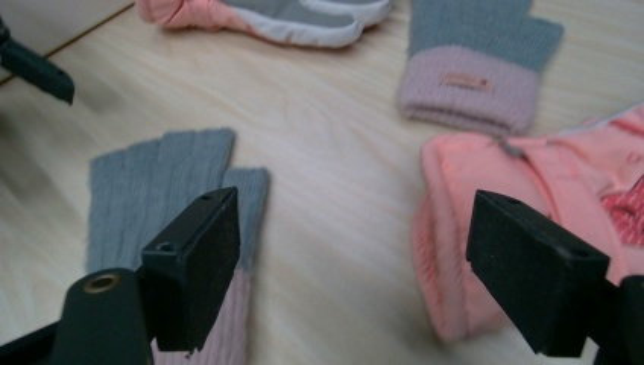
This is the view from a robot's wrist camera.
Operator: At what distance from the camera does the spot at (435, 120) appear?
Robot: 8.4 in.
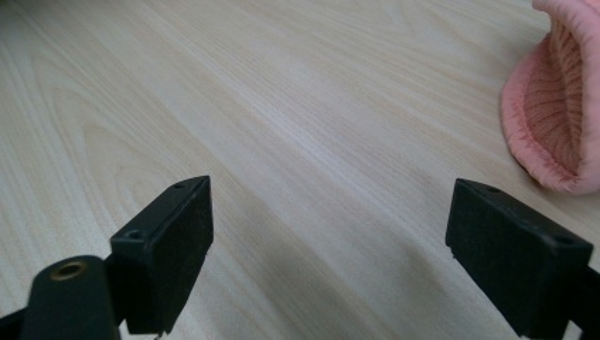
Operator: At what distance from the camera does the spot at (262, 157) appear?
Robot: 5.7 in.
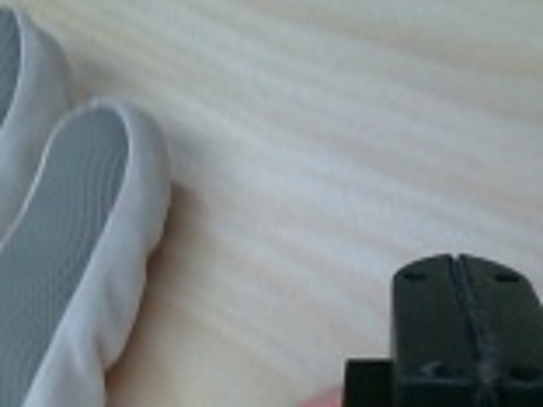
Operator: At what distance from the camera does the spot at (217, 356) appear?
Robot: 6.1 in.
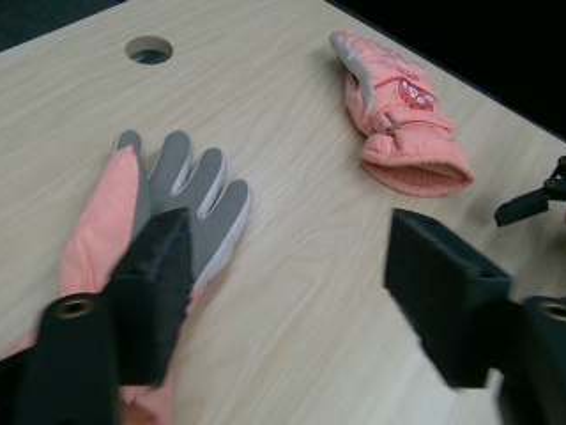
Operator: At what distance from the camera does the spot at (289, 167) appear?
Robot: 13.8 in.
